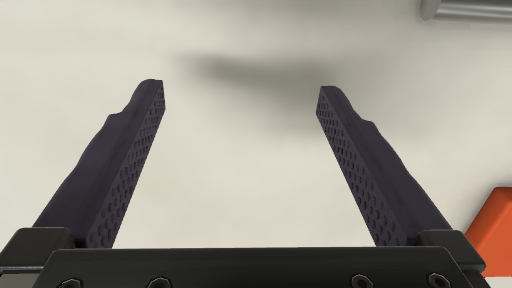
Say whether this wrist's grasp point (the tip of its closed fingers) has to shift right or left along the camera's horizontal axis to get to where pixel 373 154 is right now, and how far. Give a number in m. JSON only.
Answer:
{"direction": "right", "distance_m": 0.049}

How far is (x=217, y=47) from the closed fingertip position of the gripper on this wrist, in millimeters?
70

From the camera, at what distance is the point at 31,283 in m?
0.06

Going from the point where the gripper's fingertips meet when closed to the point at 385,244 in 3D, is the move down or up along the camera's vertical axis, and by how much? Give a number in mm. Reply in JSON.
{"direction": "down", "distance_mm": 55}

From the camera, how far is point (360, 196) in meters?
0.11

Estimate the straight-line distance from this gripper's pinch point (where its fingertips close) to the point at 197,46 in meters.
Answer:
0.07

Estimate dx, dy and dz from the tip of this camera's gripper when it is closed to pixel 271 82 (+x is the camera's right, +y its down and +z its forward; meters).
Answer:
(0.019, -0.021, 0.069)

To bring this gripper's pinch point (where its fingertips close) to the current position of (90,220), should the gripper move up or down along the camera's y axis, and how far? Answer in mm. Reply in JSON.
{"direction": "down", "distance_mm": 44}

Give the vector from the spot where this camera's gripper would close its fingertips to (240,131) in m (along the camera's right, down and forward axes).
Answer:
(-0.006, 0.015, 0.092)

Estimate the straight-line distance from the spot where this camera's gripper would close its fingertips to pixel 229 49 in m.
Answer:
0.07

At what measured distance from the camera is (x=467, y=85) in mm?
247

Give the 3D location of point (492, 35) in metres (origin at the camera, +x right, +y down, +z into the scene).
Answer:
(0.170, -0.078, 0.226)

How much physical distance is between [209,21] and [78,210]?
162 millimetres

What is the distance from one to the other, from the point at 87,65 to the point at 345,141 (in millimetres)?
188

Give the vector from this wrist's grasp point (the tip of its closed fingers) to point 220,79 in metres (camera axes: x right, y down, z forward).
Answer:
(-0.019, -0.023, 0.066)

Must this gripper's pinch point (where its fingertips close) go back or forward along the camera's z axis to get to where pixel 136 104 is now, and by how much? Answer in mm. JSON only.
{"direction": "back", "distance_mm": 34}

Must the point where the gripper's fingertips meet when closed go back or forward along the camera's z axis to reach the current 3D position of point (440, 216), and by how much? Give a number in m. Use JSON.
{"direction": "back", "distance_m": 0.077}

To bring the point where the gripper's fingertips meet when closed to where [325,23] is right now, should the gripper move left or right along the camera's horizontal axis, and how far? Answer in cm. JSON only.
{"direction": "right", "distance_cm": 5.5}

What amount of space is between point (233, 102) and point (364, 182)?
15.3cm

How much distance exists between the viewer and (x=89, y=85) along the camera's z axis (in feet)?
0.75
